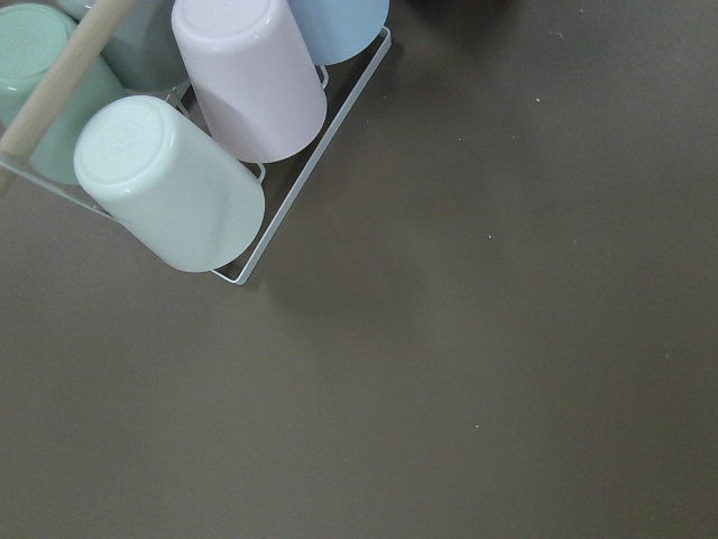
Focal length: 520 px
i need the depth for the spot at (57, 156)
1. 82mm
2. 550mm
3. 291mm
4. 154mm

3

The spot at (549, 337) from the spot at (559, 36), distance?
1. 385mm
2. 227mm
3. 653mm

2

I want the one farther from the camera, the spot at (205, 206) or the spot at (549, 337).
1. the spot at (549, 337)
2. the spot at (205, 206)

1

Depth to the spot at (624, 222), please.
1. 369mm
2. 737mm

1

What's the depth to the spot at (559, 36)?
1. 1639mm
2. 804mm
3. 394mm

3

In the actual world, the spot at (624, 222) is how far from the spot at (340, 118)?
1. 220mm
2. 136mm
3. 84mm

1

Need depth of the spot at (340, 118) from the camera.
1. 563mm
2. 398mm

2

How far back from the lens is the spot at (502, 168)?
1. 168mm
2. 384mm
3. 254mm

2

